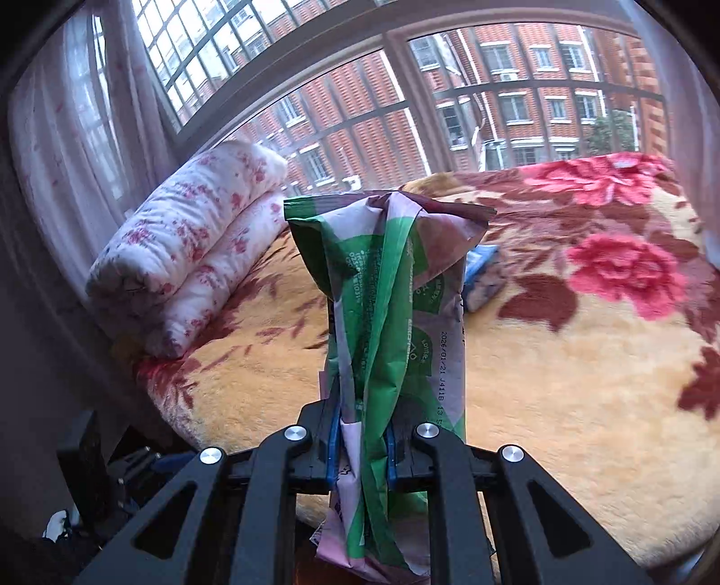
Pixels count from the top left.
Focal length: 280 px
Based on this photo, what's the distance between point (520, 393) and point (229, 130) (cm)?

99.6

What depth would a depth sensor at the camera report for point (154, 245) (cm)?

41.6

How far back from the lens is point (222, 322) (cm)?

53.0

How far is point (538, 289) to point (325, 343) (cm)?

28.5

I want to know how far point (538, 289) is from the camera. (Unit: cm)

29.2

